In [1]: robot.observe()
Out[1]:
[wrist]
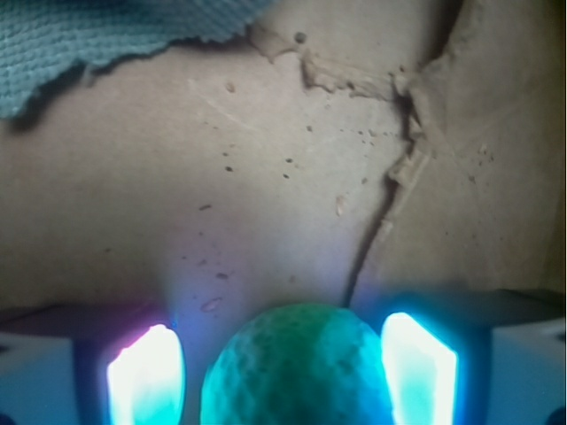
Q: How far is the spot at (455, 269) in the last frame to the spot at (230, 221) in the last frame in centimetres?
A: 5.7
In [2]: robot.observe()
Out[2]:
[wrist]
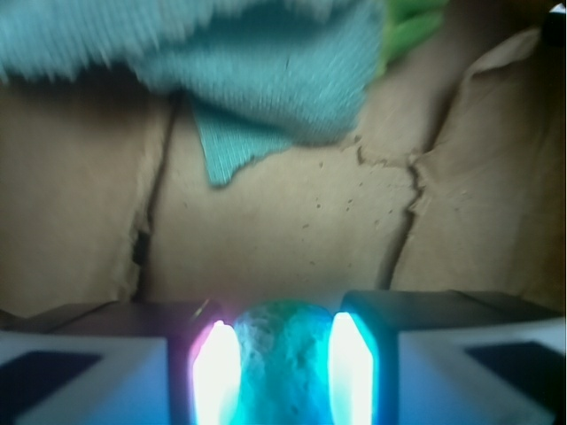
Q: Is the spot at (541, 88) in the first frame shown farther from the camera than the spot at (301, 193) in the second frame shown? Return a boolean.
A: False
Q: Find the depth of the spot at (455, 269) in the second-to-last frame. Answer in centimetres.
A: 7.1
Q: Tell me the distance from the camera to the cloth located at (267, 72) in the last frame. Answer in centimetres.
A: 7.8
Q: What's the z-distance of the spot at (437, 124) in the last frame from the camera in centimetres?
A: 11.9
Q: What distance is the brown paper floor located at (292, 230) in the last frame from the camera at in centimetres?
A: 12.0
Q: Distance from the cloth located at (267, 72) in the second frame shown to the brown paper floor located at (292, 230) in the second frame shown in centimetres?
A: 6.2
